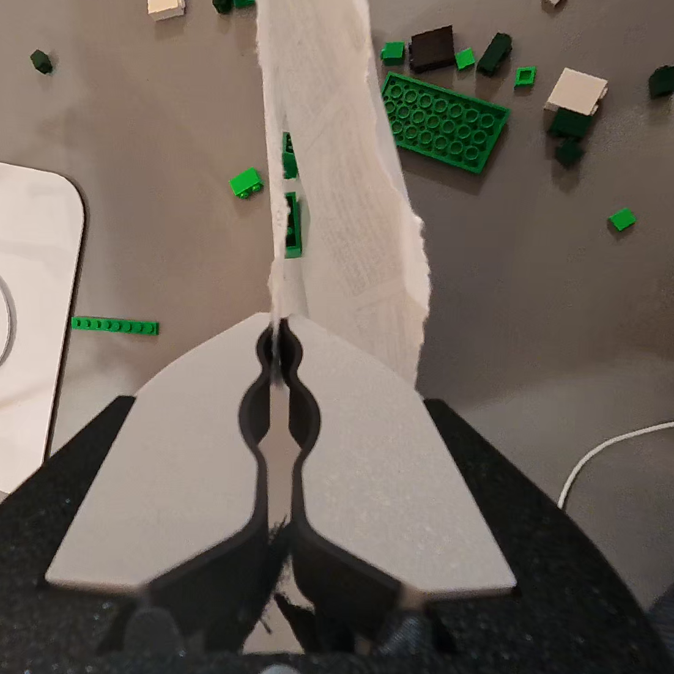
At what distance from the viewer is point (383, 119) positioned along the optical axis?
12.3 cm

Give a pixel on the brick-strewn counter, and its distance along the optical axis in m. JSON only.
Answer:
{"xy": [133, 98], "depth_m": 0.299}

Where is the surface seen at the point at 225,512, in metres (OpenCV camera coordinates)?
(-0.017, 0.026, 0.071)

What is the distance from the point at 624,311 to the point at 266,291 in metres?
0.18

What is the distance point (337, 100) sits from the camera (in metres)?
0.12

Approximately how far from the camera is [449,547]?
70 mm

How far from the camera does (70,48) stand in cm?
30.5

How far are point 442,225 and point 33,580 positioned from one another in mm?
247

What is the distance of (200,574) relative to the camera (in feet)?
0.21

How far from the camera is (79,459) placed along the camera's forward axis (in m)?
0.08

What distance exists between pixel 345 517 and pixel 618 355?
22.6 centimetres

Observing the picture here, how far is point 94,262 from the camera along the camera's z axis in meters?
0.31

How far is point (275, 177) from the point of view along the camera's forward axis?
0.15 metres

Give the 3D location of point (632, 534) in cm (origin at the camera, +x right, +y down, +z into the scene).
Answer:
(14.0, 9.7, 25.7)

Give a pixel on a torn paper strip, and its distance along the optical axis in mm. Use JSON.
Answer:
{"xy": [314, 73], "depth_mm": 125}
